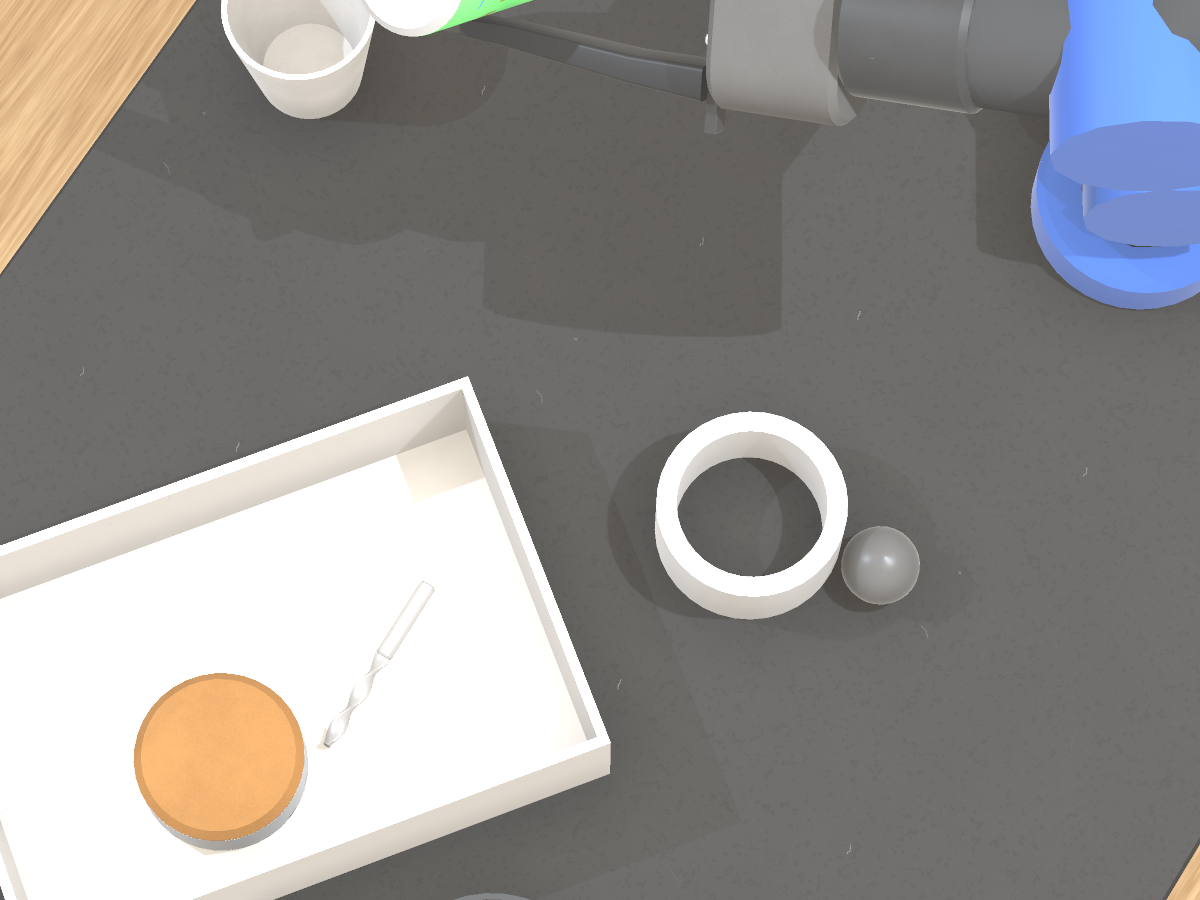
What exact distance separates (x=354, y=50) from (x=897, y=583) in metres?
0.386

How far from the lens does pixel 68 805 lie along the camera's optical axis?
200.8 centimetres

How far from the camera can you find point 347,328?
2.081 metres

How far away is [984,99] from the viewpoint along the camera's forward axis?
1.686 metres

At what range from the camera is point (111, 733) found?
79.46 inches

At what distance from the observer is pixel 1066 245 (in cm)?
205.8

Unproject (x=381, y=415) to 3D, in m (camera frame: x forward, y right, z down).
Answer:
(1.990, -0.109, -0.017)

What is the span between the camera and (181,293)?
208.7cm

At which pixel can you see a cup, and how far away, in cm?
[301,50], 212.0 cm

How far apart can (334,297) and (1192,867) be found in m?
0.998

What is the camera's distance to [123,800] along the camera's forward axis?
200.9 centimetres

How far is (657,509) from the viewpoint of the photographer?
2005 mm

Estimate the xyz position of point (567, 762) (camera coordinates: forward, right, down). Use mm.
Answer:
(1950, -16, 153)

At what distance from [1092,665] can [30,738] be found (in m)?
0.540

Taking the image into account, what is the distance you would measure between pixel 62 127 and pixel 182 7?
130mm
